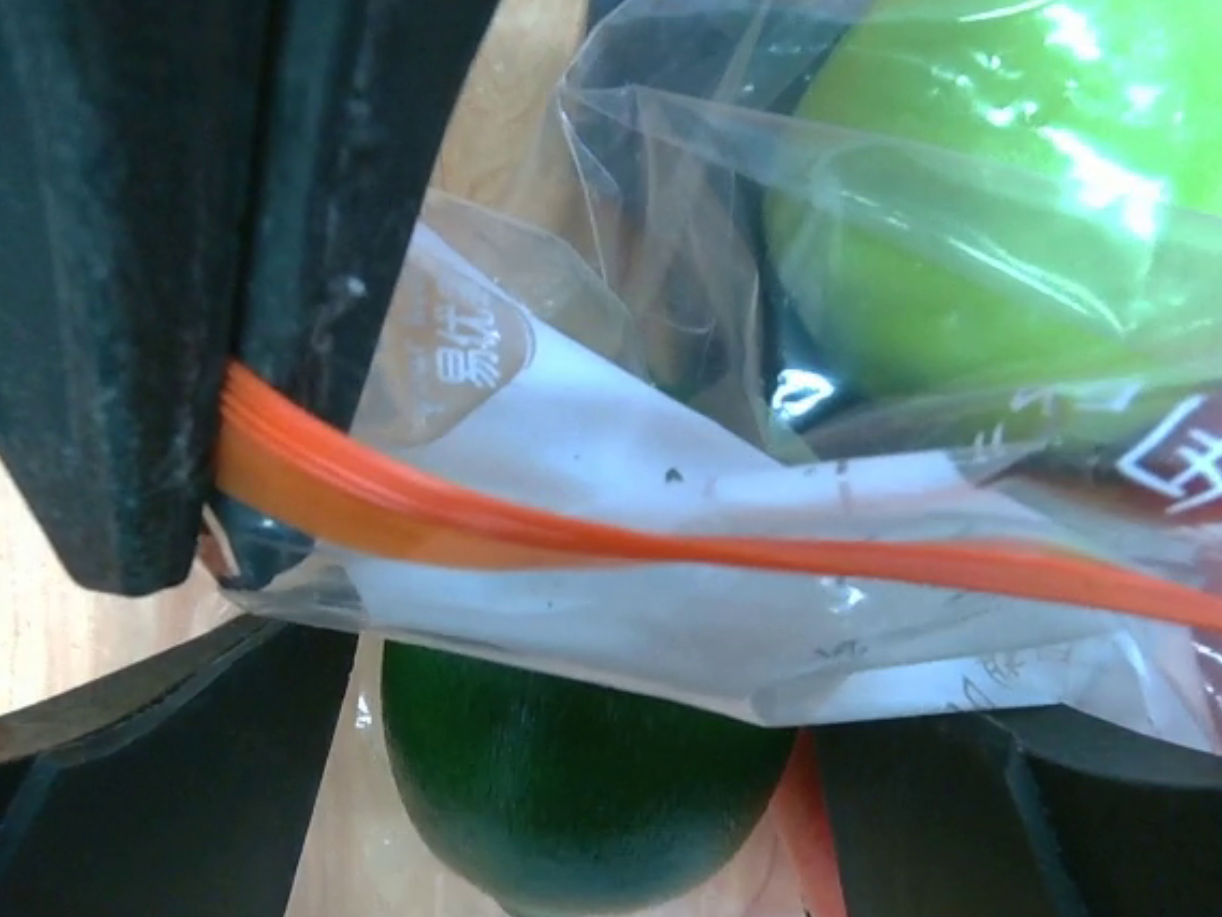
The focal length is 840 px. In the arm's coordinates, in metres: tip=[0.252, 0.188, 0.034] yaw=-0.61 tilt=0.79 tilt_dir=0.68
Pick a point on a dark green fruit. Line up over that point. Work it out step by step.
Dark green fruit: at (574, 780)
Where the gripper would land: (571, 593)
Offset right in the image: about -0.010 m
Offset up in the image: about -0.014 m
Image right, in the arm's axes = (cos(yaw), sin(yaw)) = (cos(-0.61), sin(-0.61)) = (0.820, -0.573)
Image up, in the arm's axes = (-sin(yaw), cos(yaw)) = (0.573, 0.820)
Move = offset right * image right + offset up * image up = -0.010 * (0.820, -0.573) + (-0.014) * (0.573, 0.820) = (-0.016, -0.006) m
Target = tip + move = (0.252, 0.188) + (-0.016, -0.006) = (0.236, 0.182) m
Distance to move = sqrt((-0.016)^2 + (-0.006)^2) = 0.017 m
Lined up already (within 0.02 m)? 0.017 < 0.02, so yes
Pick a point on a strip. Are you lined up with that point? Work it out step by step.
Strip: at (784, 550)
Where the gripper would land: (571, 593)
Offset right in the image: about -0.001 m
Offset up in the image: about 0.024 m
Image right, in the arm's axes = (cos(yaw), sin(yaw)) = (cos(-0.61), sin(-0.61)) = (0.820, -0.573)
Image up, in the arm's axes = (-sin(yaw), cos(yaw)) = (0.573, 0.820)
Move = offset right * image right + offset up * image up = -0.001 * (0.820, -0.573) + 0.024 * (0.573, 0.820) = (0.013, 0.020) m
Target = tip + move = (0.252, 0.188) + (0.013, 0.020) = (0.265, 0.208) m
Distance to move = sqrt(0.013^2 + 0.020^2) = 0.024 m
Lined up (within 0.02 m)? 0.024 >= 0.02, so no
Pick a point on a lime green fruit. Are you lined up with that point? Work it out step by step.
Lime green fruit: at (1044, 166)
Where the gripper would land: (571, 593)
Offset right in the image: about 0.052 m
Offset up in the image: about 0.067 m
Image right, in the arm's axes = (cos(yaw), sin(yaw)) = (cos(-0.61), sin(-0.61)) = (0.820, -0.573)
Image up, in the arm's axes = (-sin(yaw), cos(yaw)) = (0.573, 0.820)
Move = offset right * image right + offset up * image up = 0.052 * (0.820, -0.573) + 0.067 * (0.573, 0.820) = (0.081, 0.025) m
Target = tip + move = (0.252, 0.188) + (0.081, 0.025) = (0.333, 0.213) m
Distance to move = sqrt(0.081^2 + 0.025^2) = 0.085 m
Lined up (within 0.02 m)? 0.085 >= 0.02, so no
